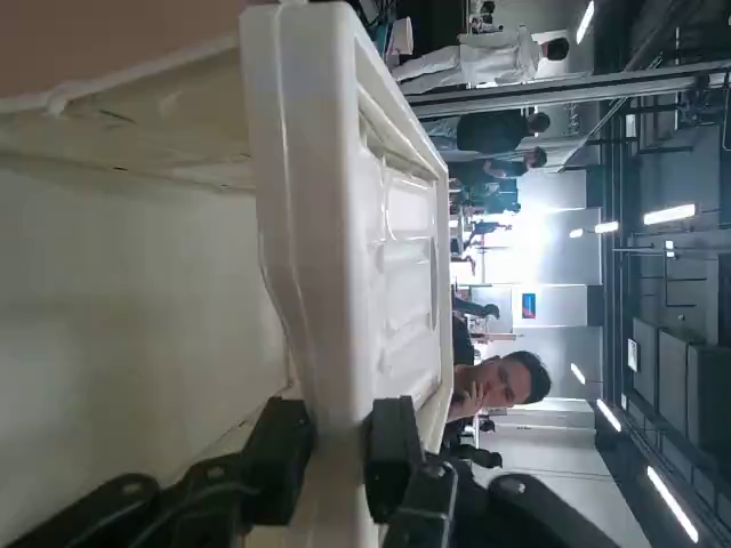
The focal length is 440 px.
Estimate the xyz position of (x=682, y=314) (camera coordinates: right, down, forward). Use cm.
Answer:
(378.6, 43.3, 529.0)

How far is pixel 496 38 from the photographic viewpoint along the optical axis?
3763 millimetres

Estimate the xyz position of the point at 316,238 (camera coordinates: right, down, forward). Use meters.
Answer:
(-0.014, -0.011, 0.120)

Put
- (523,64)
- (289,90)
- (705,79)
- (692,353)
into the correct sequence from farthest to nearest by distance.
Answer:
1. (692,353)
2. (523,64)
3. (705,79)
4. (289,90)

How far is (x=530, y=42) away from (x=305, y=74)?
14.324ft

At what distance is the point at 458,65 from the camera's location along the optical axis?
12.536ft

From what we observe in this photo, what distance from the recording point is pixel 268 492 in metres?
0.103

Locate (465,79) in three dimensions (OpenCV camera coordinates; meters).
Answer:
(0.852, -1.765, 3.887)

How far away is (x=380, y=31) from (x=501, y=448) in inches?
266.11

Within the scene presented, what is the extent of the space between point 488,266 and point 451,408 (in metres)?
5.377

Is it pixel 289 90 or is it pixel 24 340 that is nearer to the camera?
pixel 289 90

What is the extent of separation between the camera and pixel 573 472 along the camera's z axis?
6.203m

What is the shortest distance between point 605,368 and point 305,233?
7.281 metres

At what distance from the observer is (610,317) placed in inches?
248.86

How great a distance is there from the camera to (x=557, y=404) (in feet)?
21.429

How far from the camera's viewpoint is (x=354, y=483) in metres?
0.132

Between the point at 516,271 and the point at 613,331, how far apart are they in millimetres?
1626

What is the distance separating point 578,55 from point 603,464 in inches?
222.73

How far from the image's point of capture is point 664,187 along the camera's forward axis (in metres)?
5.486

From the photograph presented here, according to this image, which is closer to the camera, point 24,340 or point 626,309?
point 24,340

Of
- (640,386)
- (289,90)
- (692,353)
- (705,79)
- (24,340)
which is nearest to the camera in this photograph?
(289,90)

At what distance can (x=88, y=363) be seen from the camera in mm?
297

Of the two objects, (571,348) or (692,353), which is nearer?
(692,353)
